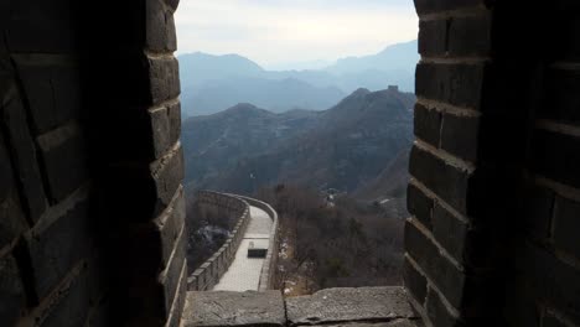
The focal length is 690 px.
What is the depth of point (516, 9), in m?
1.636
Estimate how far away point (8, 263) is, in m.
1.562
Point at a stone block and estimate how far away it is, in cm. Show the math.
Position in the image: (57, 244)
Opposite edges: (35, 294), (82, 197)
Size in pixels = sqrt((82 - 35)^2 + (294 - 197)^2) = 108 px
Real size ≈ 25.0 cm
Distance from the camera = focal length * real size / size in pixels = 690 * 25.0 / 108 = 159.7 cm
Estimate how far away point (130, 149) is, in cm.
165.2
